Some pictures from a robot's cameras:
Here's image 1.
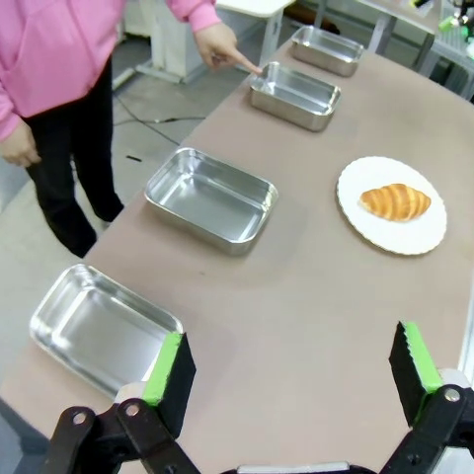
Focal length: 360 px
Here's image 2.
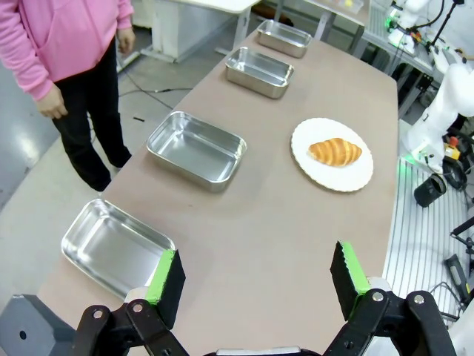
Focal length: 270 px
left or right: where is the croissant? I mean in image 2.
right
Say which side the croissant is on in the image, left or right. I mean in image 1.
right
